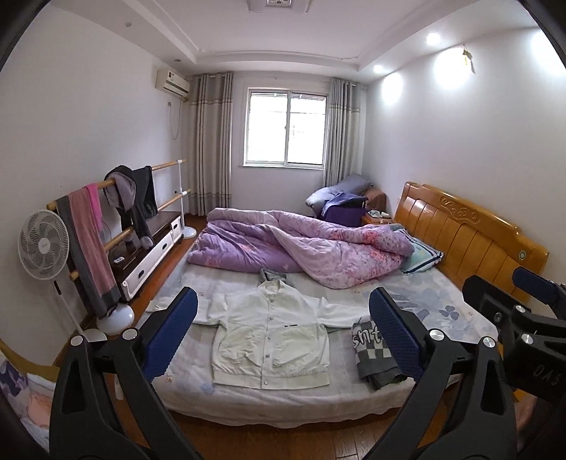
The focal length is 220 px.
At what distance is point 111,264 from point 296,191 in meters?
2.931

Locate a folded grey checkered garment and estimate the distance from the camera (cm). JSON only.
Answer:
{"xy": [371, 349], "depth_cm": 70.5}

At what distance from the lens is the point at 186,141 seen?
125.45 inches

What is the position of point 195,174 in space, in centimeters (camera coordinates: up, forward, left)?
(91.6, 342.0, 156.2)

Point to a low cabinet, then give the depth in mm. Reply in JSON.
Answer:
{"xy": [149, 248], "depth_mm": 1674}

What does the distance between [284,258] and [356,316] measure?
60.9cm

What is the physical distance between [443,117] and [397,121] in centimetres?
97.1

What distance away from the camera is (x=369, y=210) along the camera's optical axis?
2.739 metres

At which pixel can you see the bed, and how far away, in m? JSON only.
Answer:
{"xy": [283, 400], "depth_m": 0.574}

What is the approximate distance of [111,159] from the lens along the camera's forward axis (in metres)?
1.499

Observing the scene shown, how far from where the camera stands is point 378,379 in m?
0.599

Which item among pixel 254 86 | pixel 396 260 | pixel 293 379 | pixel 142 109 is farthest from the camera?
pixel 254 86

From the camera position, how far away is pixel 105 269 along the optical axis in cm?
113.2

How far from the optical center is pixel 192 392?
0.549 m

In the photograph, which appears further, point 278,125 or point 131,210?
point 278,125

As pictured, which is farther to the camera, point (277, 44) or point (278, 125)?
point (278, 125)

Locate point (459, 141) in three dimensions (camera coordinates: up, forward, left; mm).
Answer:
(725, 1249, -1460)

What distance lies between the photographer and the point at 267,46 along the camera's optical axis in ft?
6.708

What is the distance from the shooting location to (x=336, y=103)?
10.237 ft

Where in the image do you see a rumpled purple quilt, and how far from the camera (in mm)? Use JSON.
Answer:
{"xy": [301, 251], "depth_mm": 1392}

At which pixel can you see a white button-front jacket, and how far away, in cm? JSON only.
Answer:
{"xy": [272, 340], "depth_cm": 83.0}

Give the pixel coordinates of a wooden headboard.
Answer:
(471,234)

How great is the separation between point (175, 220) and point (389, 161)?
2.947 metres
